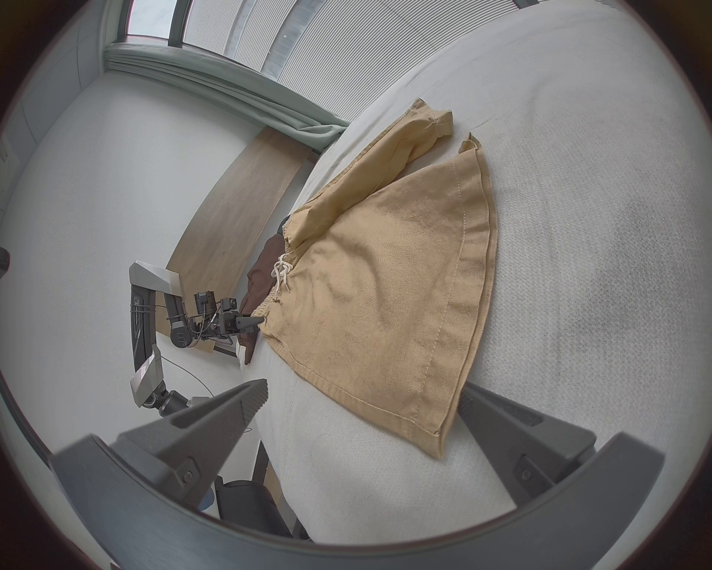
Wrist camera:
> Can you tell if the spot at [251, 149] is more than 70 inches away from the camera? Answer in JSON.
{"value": false}
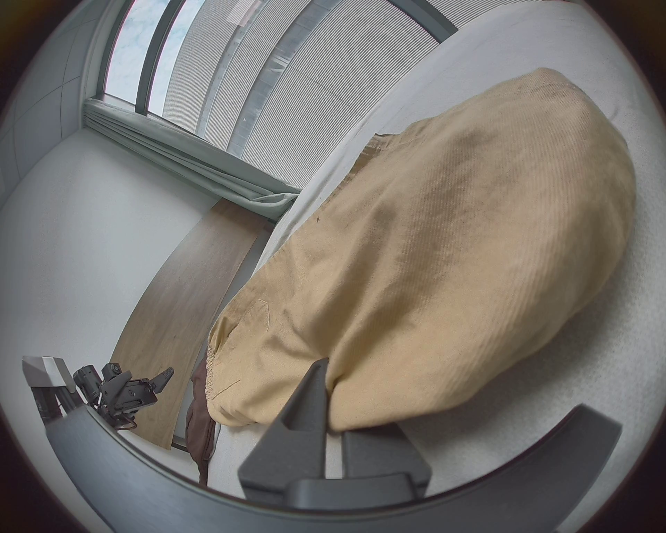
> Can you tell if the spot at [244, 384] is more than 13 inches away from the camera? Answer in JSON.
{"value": false}
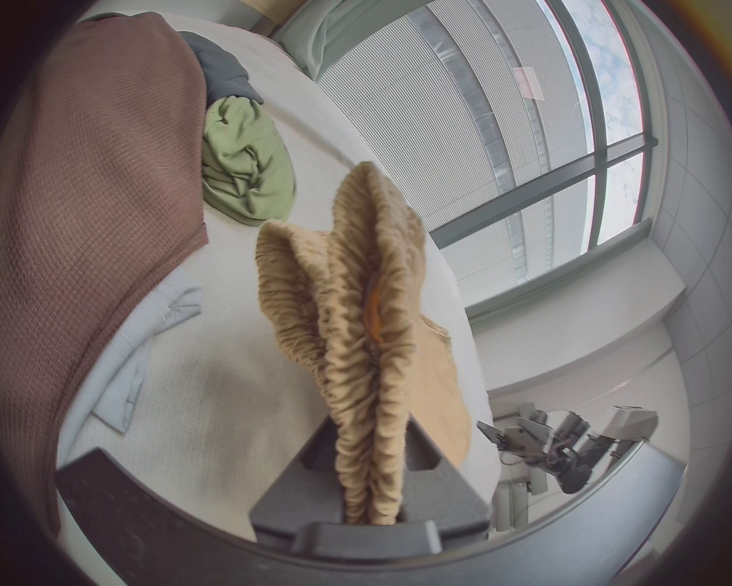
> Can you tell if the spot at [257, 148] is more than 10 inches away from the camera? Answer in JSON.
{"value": false}
